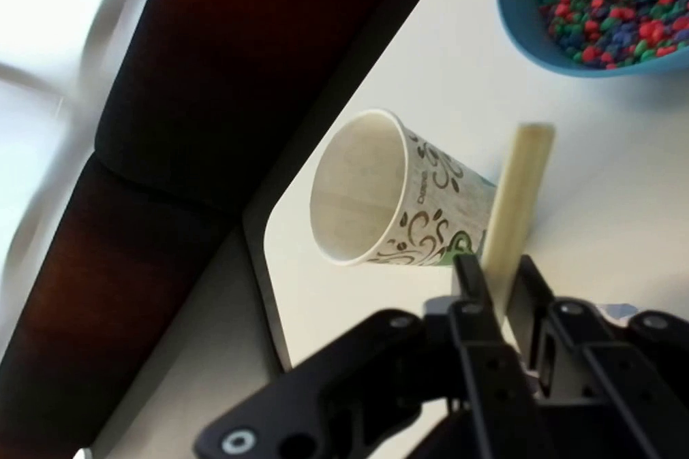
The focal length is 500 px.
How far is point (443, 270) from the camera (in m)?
0.371
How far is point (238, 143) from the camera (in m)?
1.077
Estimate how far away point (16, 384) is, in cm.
137.1
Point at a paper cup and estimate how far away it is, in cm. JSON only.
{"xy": [412, 184], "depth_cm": 25.0}
